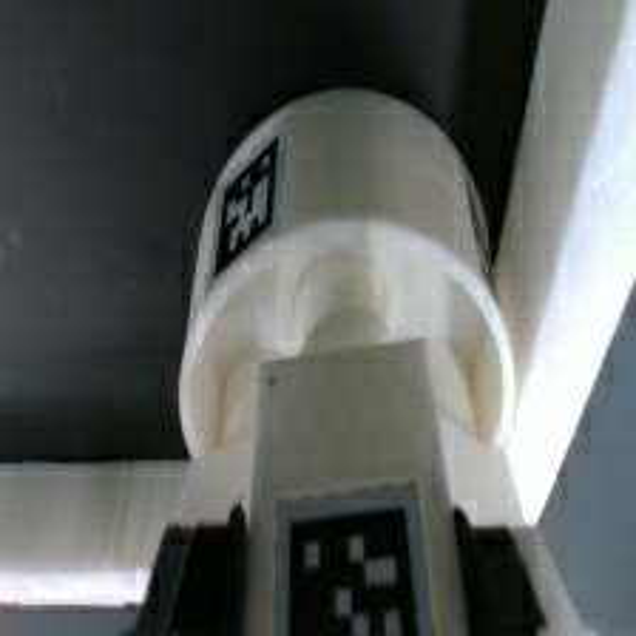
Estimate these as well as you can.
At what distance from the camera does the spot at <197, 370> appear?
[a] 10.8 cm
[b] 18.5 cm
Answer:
a
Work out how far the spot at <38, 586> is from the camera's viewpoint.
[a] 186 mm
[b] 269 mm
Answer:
a
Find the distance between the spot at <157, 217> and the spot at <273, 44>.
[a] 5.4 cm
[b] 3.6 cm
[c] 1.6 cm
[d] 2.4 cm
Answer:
a
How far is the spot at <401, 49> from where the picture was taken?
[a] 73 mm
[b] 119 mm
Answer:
b
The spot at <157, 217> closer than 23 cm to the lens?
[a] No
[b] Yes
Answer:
b
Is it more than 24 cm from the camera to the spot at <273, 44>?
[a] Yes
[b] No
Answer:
b
